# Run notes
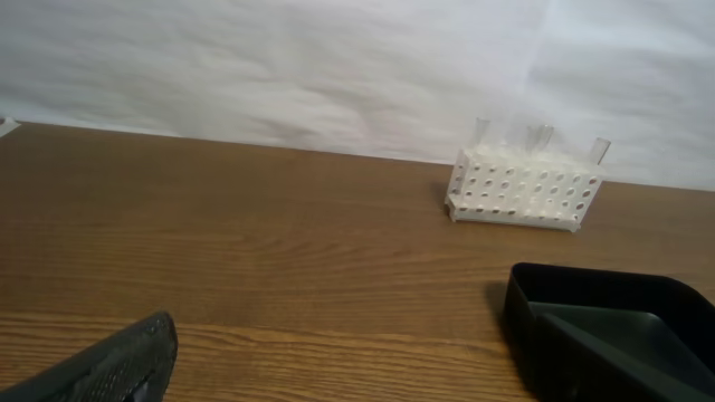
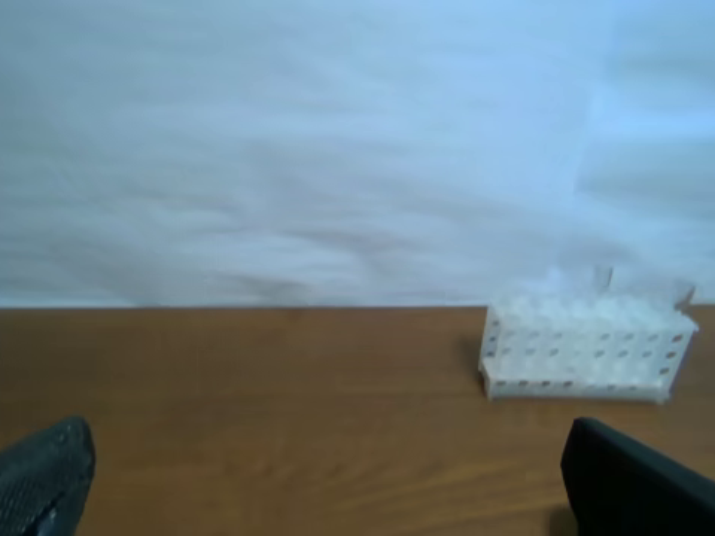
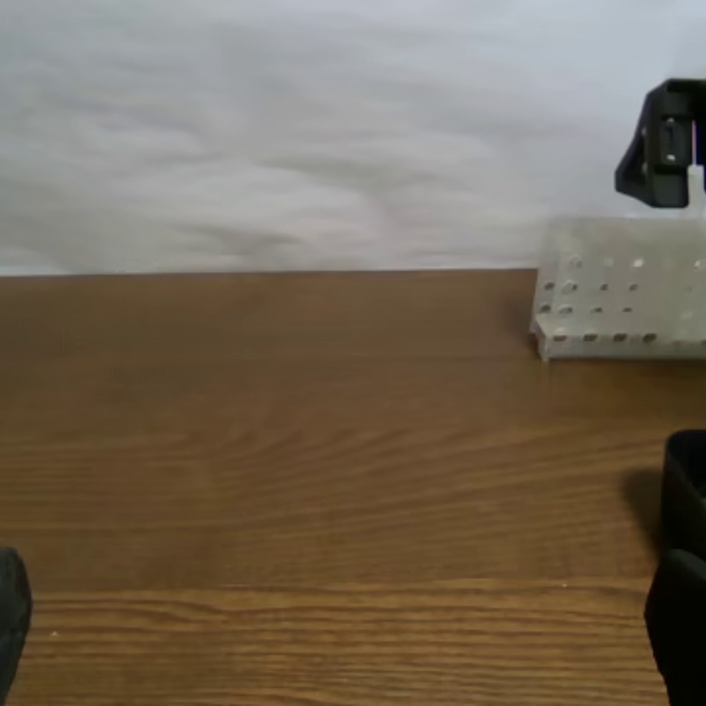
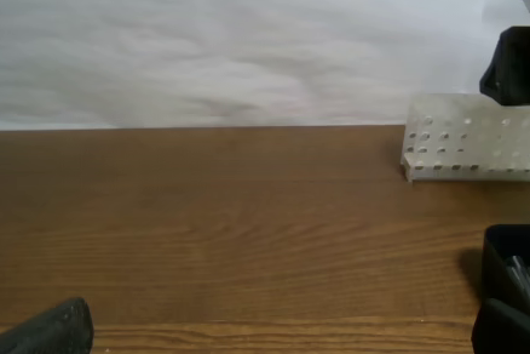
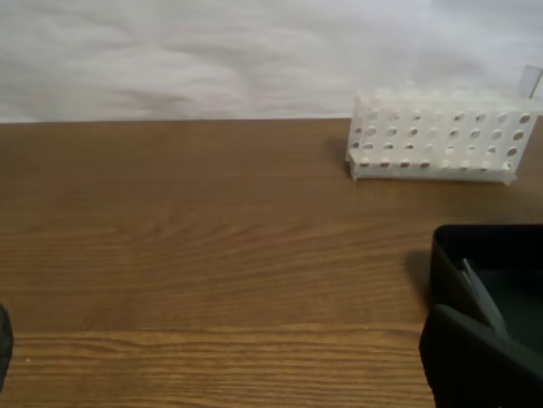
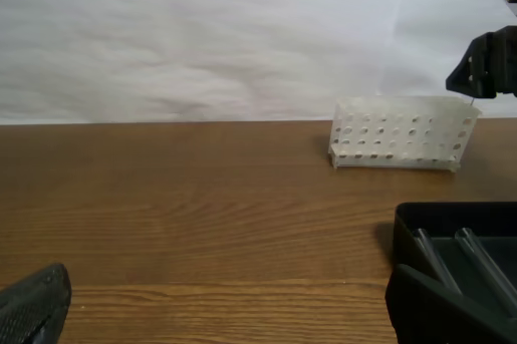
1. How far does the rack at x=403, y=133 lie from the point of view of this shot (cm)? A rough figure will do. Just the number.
45
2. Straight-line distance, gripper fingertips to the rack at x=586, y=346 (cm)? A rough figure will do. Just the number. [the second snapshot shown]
44
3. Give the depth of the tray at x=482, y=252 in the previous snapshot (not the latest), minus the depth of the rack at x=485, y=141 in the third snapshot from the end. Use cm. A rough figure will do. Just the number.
-11
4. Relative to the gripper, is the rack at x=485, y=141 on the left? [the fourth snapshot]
No.
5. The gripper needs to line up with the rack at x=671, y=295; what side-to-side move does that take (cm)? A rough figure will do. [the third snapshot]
23 to the right
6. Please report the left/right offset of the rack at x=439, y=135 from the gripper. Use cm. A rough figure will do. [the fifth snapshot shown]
23 to the right
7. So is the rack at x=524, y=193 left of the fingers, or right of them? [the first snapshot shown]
right
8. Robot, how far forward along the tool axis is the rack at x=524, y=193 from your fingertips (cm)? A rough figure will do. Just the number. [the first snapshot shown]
36
